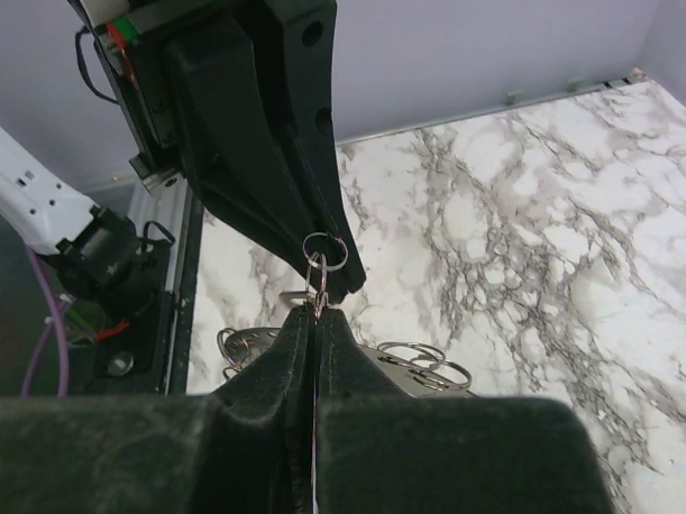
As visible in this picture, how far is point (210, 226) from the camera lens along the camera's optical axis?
2.056ft

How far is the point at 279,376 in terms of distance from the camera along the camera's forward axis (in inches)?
3.41

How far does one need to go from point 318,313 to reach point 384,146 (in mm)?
571

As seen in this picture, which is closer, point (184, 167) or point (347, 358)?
point (347, 358)

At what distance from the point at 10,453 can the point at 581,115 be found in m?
0.750

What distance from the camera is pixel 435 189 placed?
598 mm

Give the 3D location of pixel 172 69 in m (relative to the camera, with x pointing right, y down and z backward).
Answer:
(-0.046, -0.051, -0.118)

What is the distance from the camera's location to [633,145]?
588mm

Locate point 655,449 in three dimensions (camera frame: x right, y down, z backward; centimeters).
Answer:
(26.2, 16.2, -36.6)

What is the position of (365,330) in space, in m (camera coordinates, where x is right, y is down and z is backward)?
(0.024, 0.080, -0.482)

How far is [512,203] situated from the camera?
56.0 cm

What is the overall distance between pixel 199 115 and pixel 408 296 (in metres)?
0.400

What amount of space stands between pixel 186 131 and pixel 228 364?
381 mm

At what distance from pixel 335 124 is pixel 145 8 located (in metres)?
0.634

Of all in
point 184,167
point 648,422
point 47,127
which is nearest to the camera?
point 184,167

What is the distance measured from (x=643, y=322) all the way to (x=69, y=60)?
771mm

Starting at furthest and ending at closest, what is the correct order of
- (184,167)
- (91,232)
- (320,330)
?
(91,232)
(184,167)
(320,330)

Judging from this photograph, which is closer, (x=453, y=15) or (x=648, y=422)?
(x=648, y=422)

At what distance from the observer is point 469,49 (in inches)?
25.96

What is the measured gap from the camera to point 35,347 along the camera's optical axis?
1.767 ft

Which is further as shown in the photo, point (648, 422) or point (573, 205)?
point (573, 205)

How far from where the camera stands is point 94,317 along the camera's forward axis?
554 mm

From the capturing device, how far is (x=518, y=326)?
1.493 ft
